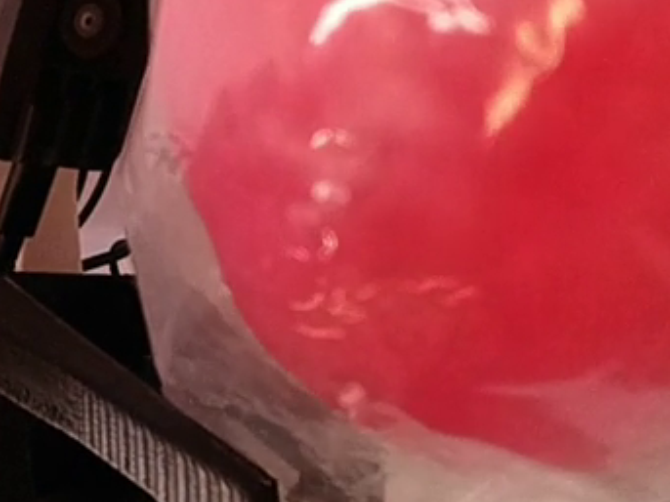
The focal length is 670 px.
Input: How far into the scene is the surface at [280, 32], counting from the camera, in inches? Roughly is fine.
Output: 3
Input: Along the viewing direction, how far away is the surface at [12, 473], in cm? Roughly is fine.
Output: 11
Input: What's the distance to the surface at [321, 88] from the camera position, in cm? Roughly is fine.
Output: 6
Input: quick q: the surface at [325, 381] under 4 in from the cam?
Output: Yes.
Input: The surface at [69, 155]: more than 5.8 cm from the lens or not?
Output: Yes.
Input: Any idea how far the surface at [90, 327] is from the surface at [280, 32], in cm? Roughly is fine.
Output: 9
